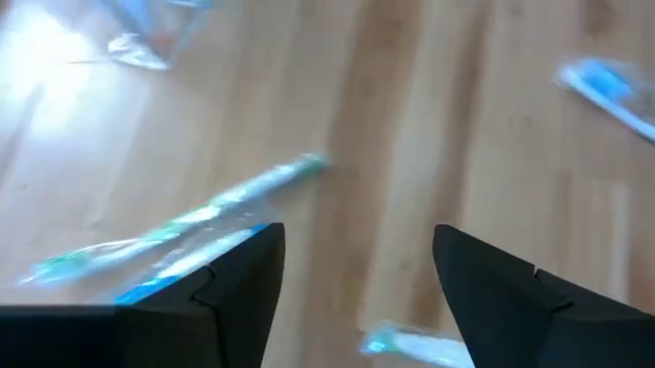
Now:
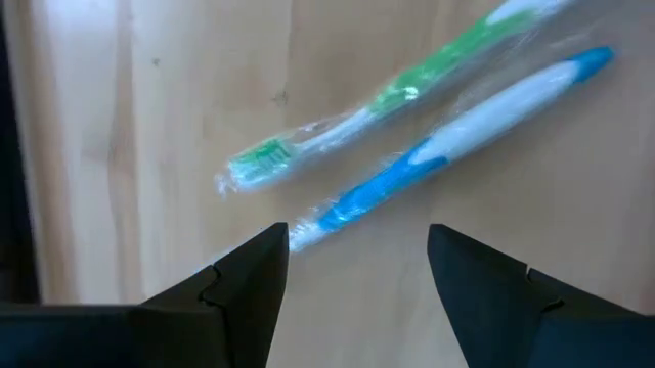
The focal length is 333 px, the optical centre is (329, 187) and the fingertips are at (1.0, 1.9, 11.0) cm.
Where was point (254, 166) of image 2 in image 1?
[51, 269]
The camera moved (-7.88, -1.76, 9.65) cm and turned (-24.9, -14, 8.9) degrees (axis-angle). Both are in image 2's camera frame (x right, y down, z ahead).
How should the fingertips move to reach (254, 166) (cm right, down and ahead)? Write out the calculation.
Match in image 1: (51, 269)
Lens distortion: small
With the camera's turn undone = (51, 269) rotated by (24.9, 14, -8.9) degrees = (176, 150)
Disparity in x = 176 − 254 = -78 px
Pixels from centre = 176 − 329 = -153 px
Depth = (focal length × move right − pixels from centre × move ahead) / disparity = (333 × (-7.88) − (-153) × 9.65) / (-78) = (-2624.04 − (-1476.45)) / (-78) = -1147.59 / (-78) = 14.7 cm
Right of the camera = (x − centre x) × depth / focal length = (254 − 329) × 14.7 / 333 = -3.3 cm
Down from the camera = (y − centre y) × depth / focal length = (166 − 187) × 14.7 / 333 = -0.9 cm
Offset = (right, down, depth) − fingertips = (-3.3, -0.9, 14.7) − (1.0, 1.9, 11.0) = (-4.3, -2.8, 3.7) cm
Between the fingers? no
